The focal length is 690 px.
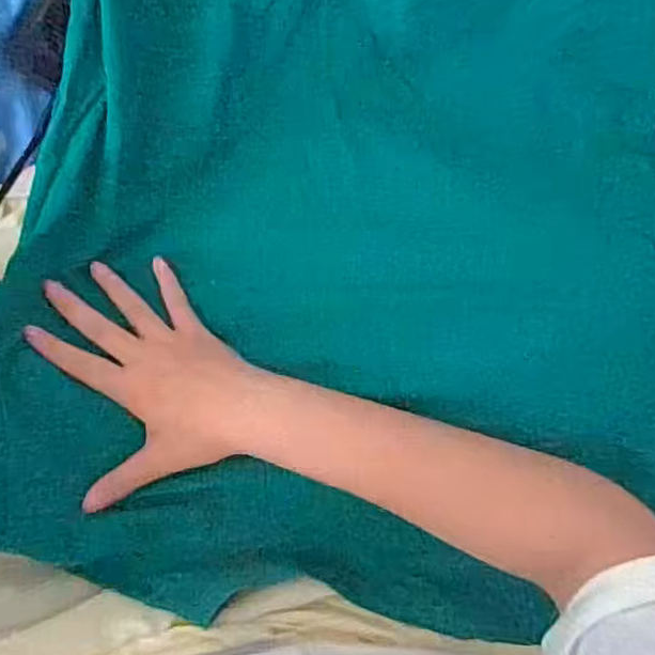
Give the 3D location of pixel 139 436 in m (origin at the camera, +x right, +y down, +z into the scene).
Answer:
(-0.125, 0.071, 0.442)

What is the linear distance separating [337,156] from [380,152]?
0.108 feet

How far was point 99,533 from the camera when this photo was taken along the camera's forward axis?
0.425m

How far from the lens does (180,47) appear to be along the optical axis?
47.0 centimetres

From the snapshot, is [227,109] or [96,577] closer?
[96,577]

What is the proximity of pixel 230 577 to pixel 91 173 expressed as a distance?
28.0 cm

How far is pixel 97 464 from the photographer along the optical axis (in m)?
0.432

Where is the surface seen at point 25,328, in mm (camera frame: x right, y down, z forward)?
(-192, 1, 418)

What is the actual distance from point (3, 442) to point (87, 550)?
0.281 ft

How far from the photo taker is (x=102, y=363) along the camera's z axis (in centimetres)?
43.4

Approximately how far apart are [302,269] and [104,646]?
28.4 cm

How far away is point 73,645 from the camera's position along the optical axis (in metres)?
0.419

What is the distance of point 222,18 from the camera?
48.2 cm

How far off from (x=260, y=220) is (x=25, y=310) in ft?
0.585

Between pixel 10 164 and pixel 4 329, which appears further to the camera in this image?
pixel 10 164

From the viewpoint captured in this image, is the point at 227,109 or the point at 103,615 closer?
the point at 103,615

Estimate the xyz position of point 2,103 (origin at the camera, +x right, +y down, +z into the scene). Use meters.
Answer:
(-0.238, -0.162, 0.476)

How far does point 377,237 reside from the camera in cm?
52.4

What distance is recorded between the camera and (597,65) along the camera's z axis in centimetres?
48.4

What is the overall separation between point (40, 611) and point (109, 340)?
0.172m

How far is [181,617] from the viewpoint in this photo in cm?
43.4
